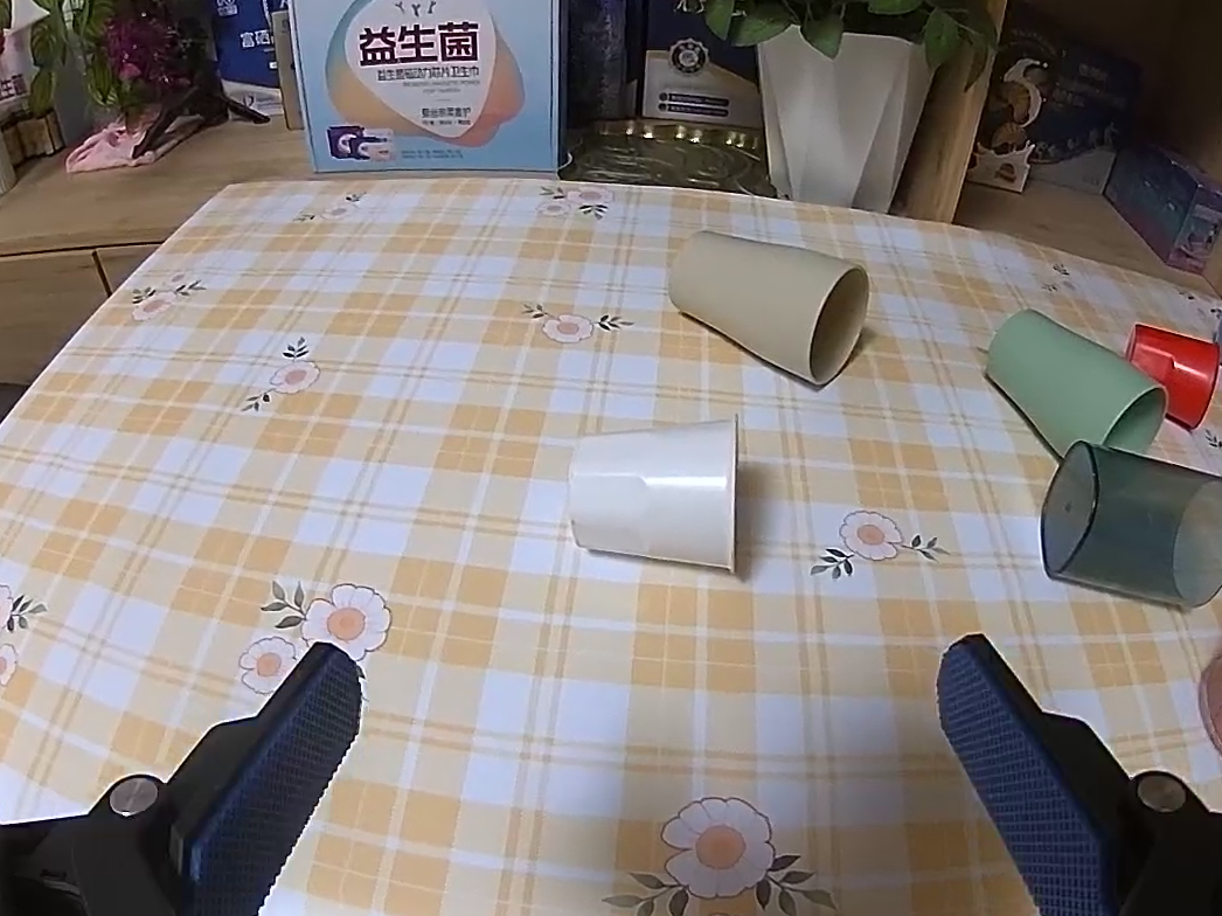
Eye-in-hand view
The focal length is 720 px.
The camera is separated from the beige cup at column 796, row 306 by 368 mm.
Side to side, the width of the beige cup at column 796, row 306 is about 63 mm.
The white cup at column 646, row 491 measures 66 mm across.
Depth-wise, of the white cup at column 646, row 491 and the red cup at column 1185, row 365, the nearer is the white cup.
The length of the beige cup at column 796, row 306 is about 118 mm.
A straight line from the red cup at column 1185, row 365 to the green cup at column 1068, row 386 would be 137 mm long.
